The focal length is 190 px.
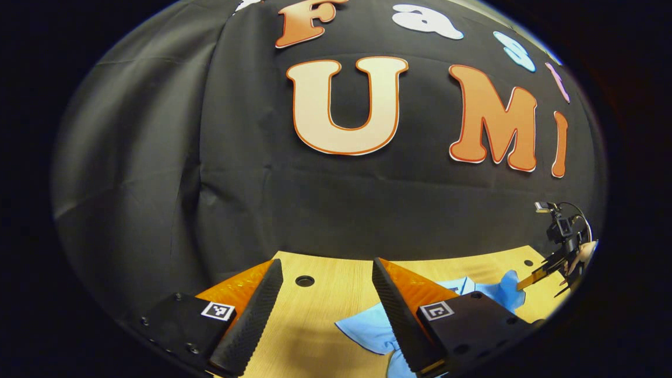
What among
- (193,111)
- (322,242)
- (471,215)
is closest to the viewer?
(193,111)

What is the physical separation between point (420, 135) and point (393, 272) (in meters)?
0.409

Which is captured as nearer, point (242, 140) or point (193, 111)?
point (193, 111)

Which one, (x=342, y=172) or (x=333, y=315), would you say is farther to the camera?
(x=342, y=172)

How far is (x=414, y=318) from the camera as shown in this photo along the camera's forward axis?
6.6 centimetres

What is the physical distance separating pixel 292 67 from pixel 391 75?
29.1cm

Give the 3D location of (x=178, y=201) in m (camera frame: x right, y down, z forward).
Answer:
(-0.390, 0.036, 0.338)

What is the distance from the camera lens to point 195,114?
0.347 m

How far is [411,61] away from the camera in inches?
13.95

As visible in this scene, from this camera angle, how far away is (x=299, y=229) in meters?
0.581

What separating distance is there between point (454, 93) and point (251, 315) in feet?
1.910

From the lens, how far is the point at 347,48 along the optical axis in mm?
383

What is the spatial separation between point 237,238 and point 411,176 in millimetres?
552

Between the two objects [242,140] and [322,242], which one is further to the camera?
[322,242]

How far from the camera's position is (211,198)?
1.448 feet

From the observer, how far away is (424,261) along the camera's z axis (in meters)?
0.542

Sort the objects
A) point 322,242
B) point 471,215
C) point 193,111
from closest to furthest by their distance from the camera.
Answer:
point 193,111
point 471,215
point 322,242

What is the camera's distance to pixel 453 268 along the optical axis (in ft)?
1.559

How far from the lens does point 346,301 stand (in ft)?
1.287

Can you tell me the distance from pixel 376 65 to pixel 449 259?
0.732 metres

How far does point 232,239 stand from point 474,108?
81.9 centimetres

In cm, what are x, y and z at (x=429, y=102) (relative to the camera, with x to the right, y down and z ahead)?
(23.9, -24.7, 38.3)

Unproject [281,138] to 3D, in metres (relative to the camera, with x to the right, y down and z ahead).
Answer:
(-0.159, -0.170, 0.515)
